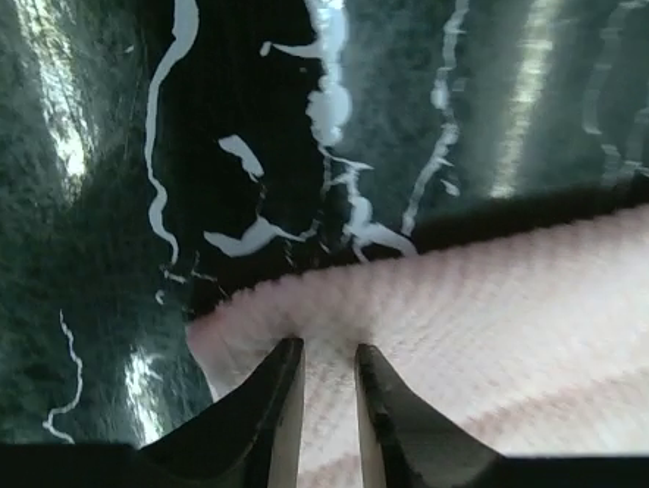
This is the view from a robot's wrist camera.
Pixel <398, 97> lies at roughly 12 centimeters from the camera.
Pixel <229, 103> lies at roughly 11 centimeters from the camera.
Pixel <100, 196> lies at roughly 12 centimeters from the camera.
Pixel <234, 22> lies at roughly 10 centimeters from the camera.
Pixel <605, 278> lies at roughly 15 centimeters from the camera.
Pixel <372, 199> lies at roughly 13 centimeters from the camera.
